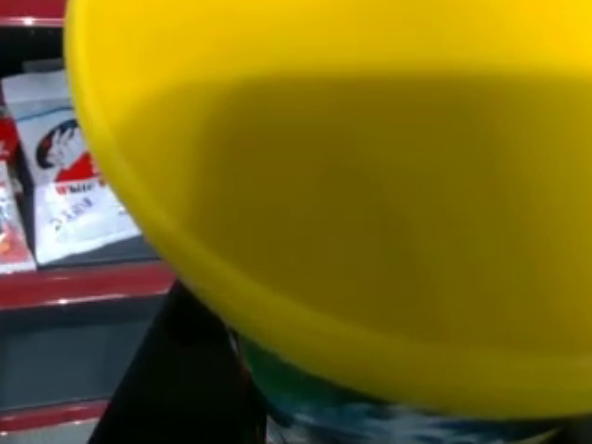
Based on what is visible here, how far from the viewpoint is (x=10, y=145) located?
0.673 m

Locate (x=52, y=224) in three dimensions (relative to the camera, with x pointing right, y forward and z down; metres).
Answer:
(-0.262, 0.670, 0.002)

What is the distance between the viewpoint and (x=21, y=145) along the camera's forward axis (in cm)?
68.4

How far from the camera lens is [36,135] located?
0.684 m

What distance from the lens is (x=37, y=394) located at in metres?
0.988

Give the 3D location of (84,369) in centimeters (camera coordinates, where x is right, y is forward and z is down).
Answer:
(-34.1, 101.4, 23.6)

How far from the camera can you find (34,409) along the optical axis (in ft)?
3.216

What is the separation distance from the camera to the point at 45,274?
664 mm

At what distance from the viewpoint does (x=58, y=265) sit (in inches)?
26.31

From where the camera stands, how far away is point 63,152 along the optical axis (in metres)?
0.683

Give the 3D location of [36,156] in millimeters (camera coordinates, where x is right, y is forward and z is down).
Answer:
(-285, 677, -73)

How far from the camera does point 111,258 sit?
0.681 metres
